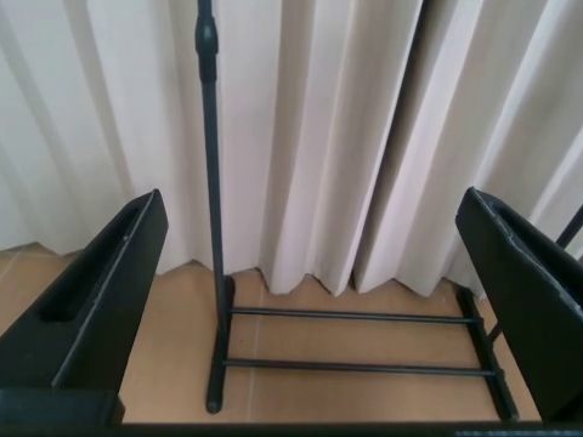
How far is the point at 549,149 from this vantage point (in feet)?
3.039

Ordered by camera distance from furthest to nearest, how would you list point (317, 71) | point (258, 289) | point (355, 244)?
point (258, 289) → point (355, 244) → point (317, 71)

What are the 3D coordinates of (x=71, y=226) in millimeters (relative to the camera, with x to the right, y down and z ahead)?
(-692, 24, 1230)

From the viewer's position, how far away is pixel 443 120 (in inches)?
36.74

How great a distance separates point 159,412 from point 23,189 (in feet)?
2.385

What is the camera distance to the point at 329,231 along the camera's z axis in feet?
3.811

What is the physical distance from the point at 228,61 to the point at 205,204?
433 millimetres

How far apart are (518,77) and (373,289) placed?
0.755 metres

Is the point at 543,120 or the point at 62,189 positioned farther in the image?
the point at 62,189

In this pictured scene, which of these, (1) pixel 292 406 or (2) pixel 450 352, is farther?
(2) pixel 450 352

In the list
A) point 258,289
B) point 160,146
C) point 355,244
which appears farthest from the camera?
point 258,289

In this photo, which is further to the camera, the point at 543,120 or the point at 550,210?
the point at 550,210

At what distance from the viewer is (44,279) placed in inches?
49.47

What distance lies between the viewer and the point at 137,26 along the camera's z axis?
2.585 ft

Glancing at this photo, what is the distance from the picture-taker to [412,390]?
107.7cm

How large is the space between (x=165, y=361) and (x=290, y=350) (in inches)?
13.70

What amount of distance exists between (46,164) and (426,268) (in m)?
1.114

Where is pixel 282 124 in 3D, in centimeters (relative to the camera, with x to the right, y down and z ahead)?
(-2.3, -21.6, 91.3)

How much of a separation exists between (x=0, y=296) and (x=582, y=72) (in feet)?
5.332

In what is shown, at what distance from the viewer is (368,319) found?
122.8 cm

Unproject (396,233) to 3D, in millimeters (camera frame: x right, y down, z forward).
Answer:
(292, 42, 1129)

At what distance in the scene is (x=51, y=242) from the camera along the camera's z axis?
127.6 cm

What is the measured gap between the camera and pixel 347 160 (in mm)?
986
